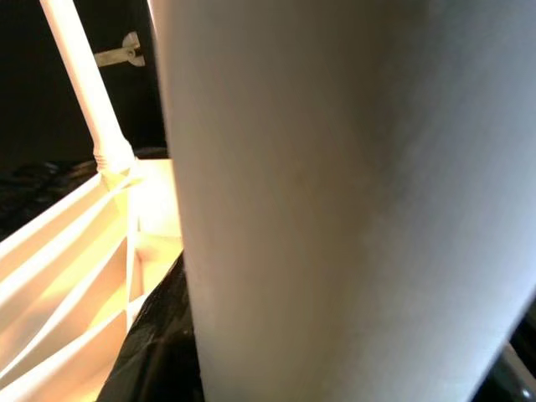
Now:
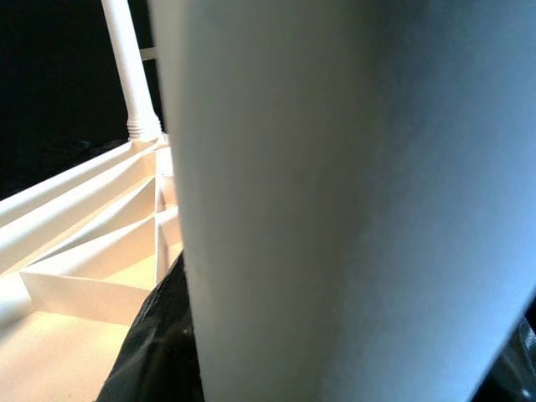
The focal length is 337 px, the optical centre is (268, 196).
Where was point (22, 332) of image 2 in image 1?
out of view
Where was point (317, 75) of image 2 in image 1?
out of view
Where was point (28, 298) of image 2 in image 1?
out of view
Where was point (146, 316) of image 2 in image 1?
on the gripper
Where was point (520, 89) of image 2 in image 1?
out of view
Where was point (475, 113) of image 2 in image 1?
out of view
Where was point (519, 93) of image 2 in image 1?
out of view
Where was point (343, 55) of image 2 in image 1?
out of view
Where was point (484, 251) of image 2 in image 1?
out of view
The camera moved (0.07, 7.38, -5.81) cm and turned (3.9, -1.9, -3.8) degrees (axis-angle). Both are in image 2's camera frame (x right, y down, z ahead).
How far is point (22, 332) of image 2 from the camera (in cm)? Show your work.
In image 1: out of view, so can't triangulate
Estimated depth: about 21.8 cm
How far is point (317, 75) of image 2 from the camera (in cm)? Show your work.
In image 1: out of view, so can't triangulate
Estimated depth: about 4.5 cm
